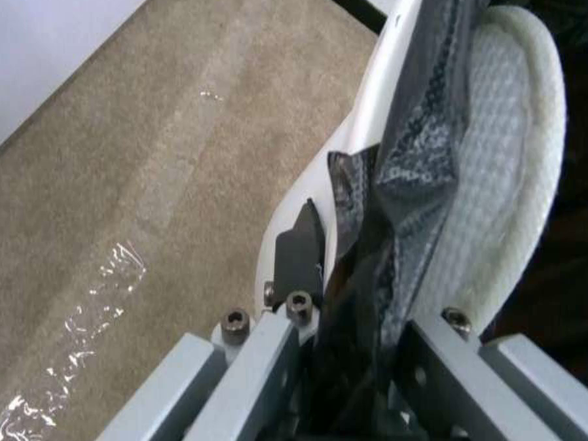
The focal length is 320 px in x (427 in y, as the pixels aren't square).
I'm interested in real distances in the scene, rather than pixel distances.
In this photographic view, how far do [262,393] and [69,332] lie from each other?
401 millimetres

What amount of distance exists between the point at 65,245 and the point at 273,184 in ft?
1.045

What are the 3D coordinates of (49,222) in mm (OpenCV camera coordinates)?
(-315, 2, 407)

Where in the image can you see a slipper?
(501, 154)

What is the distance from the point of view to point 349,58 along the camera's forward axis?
861mm

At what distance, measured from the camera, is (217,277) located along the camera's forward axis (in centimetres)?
46.9

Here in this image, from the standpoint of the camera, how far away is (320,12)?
0.897 meters

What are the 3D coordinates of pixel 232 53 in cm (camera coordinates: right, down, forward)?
(-12.9, -26.4, 67.5)

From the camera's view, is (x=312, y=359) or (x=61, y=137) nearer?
(x=312, y=359)

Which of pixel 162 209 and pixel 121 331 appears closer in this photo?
pixel 121 331

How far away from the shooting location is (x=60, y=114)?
0.467m

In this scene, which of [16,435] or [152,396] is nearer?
[152,396]

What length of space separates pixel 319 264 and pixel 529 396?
6.1 cm

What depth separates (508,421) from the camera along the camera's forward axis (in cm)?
6.2

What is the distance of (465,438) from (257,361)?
4.8 cm

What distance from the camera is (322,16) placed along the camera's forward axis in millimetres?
892

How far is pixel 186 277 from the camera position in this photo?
0.451m

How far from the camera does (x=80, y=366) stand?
0.362 metres
